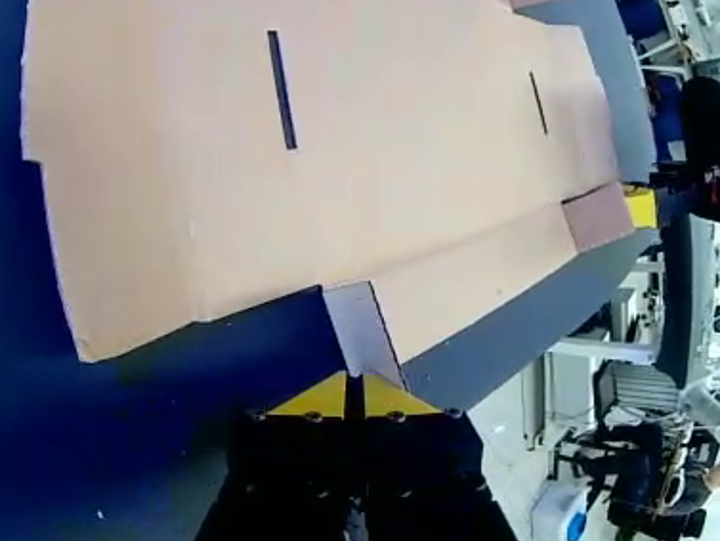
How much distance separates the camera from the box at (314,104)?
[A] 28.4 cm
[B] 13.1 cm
[B]
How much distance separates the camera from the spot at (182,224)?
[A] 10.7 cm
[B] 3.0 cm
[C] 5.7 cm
[A]
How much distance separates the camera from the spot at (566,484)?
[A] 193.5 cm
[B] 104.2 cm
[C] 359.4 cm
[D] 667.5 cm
[A]
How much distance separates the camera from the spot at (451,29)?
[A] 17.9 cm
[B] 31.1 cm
[A]
